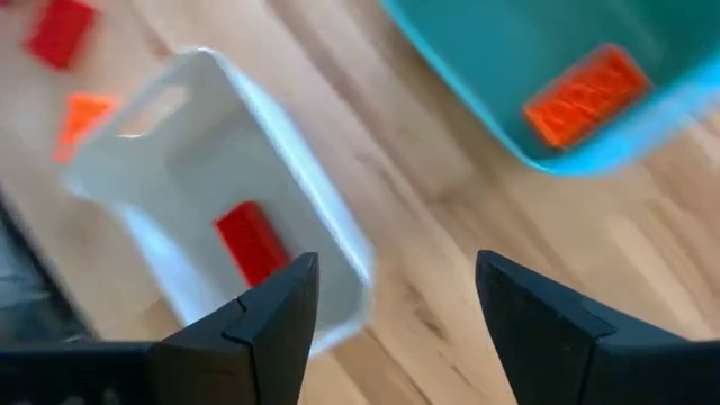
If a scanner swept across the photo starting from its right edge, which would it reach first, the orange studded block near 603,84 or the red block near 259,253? the orange studded block
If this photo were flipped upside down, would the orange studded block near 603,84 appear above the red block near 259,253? no
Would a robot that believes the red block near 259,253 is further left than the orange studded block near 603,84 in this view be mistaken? no
